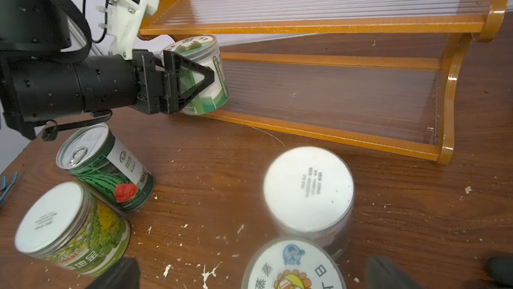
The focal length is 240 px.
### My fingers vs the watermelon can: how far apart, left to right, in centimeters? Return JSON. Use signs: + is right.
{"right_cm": -19}

